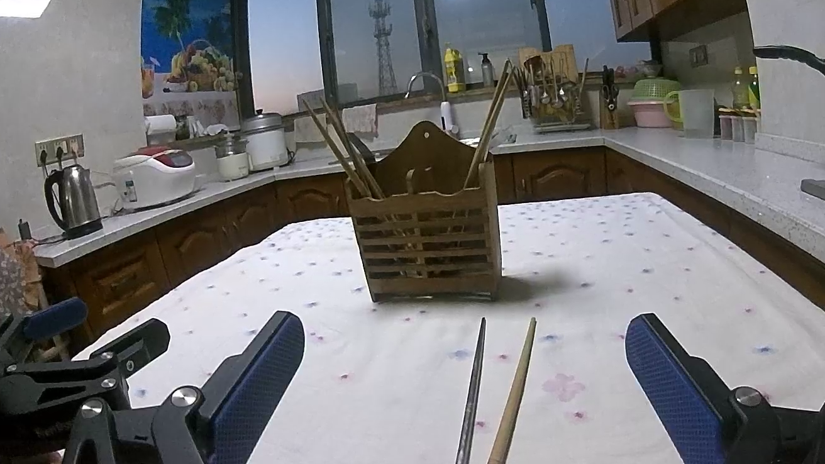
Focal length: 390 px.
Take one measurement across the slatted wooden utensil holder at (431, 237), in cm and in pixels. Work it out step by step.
Actual size ≈ 18.6 cm
Opposite edges: (415, 126), (429, 295)
Apparent size = √((429 - 415)² + (295 - 126)²) = 170 px
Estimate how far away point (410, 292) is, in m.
0.402
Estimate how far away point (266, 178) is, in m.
1.536
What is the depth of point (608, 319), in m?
0.309
